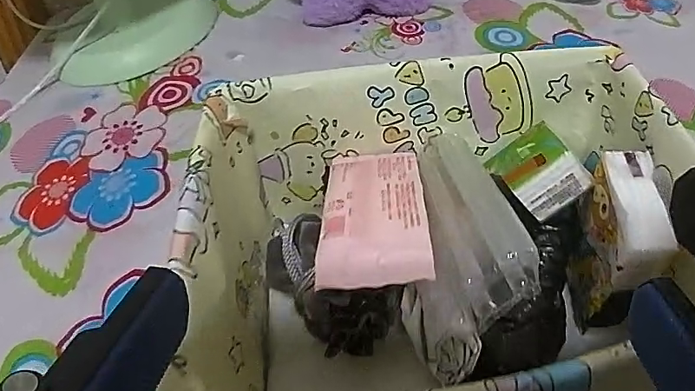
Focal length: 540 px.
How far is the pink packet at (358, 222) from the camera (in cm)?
19.9
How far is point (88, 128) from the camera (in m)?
0.361
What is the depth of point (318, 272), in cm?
16.9
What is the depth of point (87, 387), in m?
0.066
